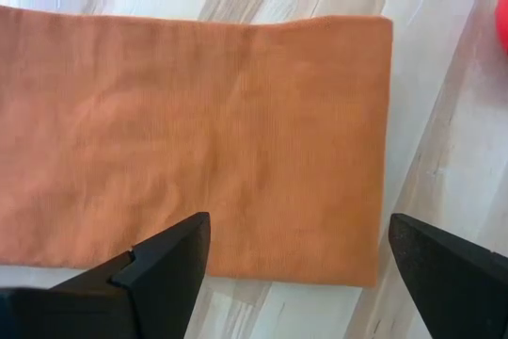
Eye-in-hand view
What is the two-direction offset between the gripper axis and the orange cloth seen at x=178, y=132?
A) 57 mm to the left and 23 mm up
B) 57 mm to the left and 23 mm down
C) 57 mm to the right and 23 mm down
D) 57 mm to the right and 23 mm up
A)
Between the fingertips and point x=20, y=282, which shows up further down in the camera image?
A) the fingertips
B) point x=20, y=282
B)
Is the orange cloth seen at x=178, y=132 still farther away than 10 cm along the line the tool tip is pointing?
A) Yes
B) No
B)
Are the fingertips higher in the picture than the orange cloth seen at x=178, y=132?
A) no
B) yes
A)
